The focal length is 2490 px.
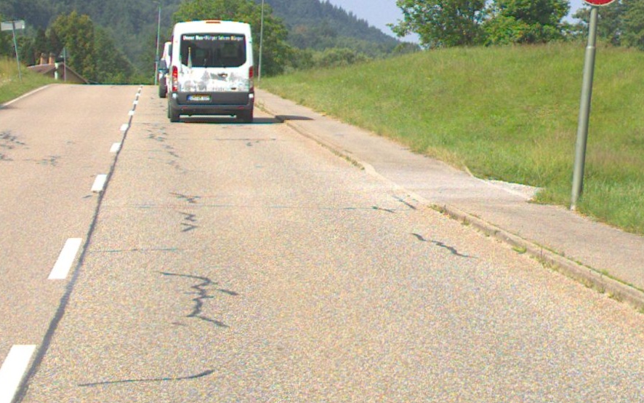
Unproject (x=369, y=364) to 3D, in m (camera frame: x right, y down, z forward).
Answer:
(0.25, 0.84, 13.11)

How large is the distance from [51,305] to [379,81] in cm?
5615

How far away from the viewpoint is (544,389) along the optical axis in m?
12.1

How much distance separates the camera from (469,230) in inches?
942

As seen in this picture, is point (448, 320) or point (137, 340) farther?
point (448, 320)

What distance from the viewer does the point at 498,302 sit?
16.5m

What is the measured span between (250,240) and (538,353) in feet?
28.7

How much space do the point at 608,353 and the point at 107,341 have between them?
281 cm

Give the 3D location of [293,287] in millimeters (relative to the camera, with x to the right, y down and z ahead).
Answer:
(-199, 602, 17564)

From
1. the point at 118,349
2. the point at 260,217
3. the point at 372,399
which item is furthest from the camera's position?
the point at 260,217

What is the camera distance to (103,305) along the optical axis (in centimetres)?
1629

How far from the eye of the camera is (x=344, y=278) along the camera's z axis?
60.0 feet

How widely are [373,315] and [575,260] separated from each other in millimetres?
4128

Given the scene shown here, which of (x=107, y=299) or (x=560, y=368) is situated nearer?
(x=560, y=368)

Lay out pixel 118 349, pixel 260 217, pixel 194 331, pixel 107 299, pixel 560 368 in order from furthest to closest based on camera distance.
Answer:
pixel 260 217, pixel 107 299, pixel 194 331, pixel 118 349, pixel 560 368

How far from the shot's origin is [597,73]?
5833 centimetres

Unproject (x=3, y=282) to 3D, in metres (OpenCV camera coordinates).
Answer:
(-2.24, 0.57, 17.82)

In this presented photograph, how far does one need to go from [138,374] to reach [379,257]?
8124 mm

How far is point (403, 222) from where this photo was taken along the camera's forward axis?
24994 mm

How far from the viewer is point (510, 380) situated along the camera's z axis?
40.9 ft

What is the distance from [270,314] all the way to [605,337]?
228 cm

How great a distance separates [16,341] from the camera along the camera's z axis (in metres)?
14.2

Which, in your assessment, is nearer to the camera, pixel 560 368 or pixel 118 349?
pixel 560 368
